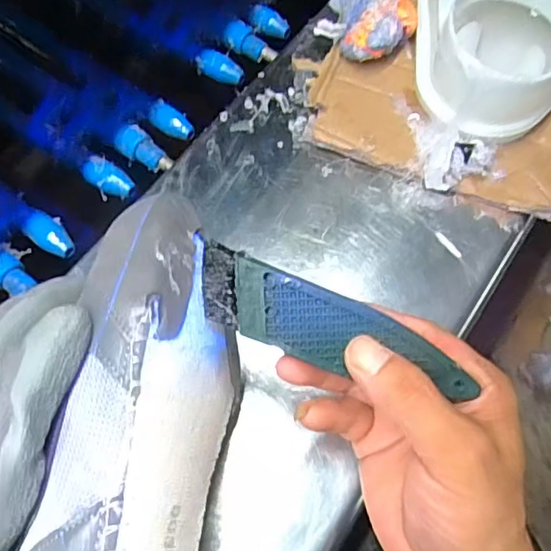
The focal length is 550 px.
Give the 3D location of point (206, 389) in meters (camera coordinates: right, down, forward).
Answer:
(-0.033, 0.054, 0.263)

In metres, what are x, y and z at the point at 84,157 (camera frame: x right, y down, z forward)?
(-0.148, -0.092, 0.423)

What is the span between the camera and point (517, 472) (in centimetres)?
22.6

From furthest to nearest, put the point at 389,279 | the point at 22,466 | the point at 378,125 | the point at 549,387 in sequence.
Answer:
the point at 549,387 → the point at 378,125 → the point at 389,279 → the point at 22,466

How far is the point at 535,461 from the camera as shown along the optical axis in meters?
1.032

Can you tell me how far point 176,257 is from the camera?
26.7cm

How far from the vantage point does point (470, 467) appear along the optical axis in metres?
0.210

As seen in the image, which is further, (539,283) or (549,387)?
(539,283)

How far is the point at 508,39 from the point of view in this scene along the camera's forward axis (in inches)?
15.53

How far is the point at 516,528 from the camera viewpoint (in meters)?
0.222

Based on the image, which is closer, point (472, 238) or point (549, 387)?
point (472, 238)

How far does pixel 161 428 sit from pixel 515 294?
3.431ft

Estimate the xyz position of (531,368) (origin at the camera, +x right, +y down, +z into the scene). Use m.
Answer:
(0.472, 0.172, 1.015)

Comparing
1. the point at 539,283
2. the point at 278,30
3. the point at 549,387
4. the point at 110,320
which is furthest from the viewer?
the point at 539,283

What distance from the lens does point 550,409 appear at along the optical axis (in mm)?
1060

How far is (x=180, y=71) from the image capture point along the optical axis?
47.6cm

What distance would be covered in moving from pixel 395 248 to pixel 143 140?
21.1 cm

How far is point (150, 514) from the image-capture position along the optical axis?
0.222m

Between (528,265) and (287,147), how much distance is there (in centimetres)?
88.9

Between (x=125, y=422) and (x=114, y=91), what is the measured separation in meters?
0.330

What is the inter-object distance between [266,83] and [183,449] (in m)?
0.288

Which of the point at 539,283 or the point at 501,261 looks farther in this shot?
the point at 539,283

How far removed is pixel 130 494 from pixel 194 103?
1.136 ft
